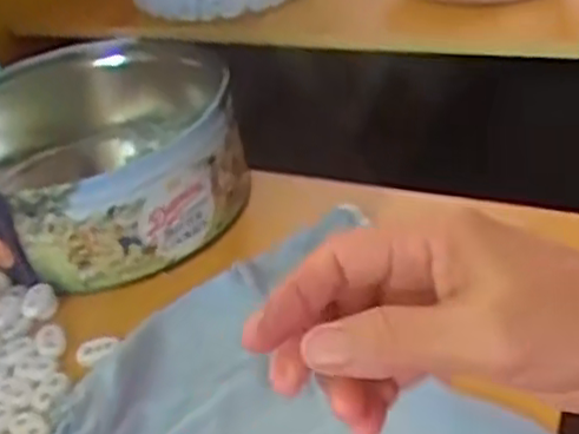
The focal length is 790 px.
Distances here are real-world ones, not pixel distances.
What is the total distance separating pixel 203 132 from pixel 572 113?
0.461 m

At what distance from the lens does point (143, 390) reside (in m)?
0.381

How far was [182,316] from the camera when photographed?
410 millimetres

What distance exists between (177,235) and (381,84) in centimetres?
35.5

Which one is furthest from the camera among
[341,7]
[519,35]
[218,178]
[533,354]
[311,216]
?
[341,7]

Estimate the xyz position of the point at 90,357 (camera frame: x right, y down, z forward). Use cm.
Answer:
(-10.2, 7.2, 40.2)

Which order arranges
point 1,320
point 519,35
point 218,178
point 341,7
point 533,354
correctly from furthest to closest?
point 341,7
point 519,35
point 218,178
point 1,320
point 533,354

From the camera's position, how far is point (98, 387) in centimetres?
36.4

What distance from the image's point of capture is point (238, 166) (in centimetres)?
50.1

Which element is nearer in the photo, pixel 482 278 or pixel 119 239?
pixel 482 278

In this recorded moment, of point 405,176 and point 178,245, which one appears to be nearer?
point 178,245

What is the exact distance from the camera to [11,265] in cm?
44.7

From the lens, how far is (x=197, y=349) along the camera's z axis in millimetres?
399

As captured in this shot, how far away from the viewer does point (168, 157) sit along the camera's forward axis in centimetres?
43.6

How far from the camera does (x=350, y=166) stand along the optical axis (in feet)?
2.927

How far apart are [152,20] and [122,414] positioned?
1.720ft

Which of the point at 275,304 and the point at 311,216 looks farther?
the point at 311,216

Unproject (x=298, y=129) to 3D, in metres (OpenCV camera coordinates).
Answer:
(0.010, -0.095, 0.862)

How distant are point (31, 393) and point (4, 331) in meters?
0.052

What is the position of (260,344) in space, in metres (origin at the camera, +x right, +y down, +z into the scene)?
(-0.011, 0.046, 0.286)

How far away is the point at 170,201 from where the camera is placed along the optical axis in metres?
0.447

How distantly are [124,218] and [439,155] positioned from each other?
468mm

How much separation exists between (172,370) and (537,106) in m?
0.510
